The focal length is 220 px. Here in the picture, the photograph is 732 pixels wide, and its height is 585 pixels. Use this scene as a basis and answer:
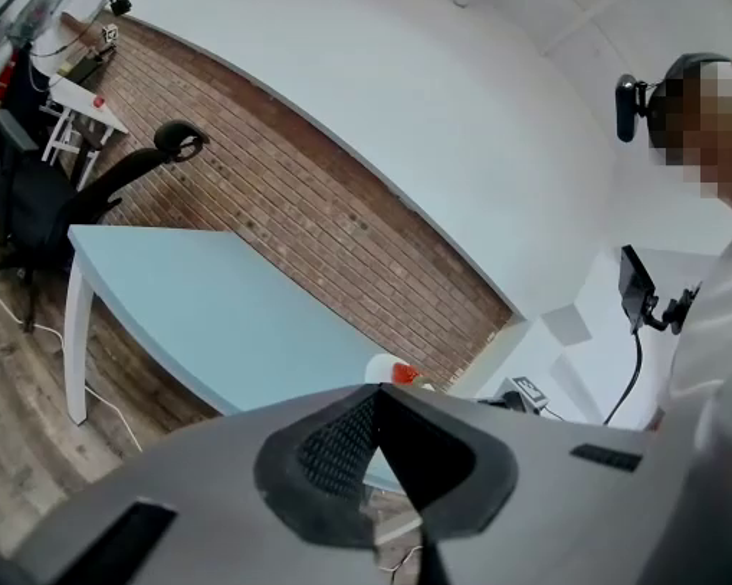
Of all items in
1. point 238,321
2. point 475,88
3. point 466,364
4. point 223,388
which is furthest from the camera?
point 466,364

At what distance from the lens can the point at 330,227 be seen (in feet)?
3.47

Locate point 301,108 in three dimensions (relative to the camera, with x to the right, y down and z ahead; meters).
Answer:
(-0.311, -0.849, 0.798)

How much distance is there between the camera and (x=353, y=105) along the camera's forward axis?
81.1cm

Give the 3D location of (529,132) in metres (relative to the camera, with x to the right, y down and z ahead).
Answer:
(0.958, -0.934, 0.891)

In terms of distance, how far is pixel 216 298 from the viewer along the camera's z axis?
51.9 centimetres

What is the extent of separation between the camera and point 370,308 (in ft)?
3.80

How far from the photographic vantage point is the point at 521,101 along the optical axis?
0.85 meters

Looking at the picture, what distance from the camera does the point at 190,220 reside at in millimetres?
975

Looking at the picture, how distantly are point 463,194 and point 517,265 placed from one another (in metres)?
0.50

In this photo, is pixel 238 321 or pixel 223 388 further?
pixel 238 321

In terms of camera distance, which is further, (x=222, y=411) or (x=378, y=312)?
(x=378, y=312)

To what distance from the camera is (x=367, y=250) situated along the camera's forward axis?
1095mm

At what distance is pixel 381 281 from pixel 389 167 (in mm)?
563

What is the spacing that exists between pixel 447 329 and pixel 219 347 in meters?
1.15

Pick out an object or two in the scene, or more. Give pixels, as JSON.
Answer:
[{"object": "plate", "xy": [381, 370]}]

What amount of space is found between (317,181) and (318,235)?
272 millimetres

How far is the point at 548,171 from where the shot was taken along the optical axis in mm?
944
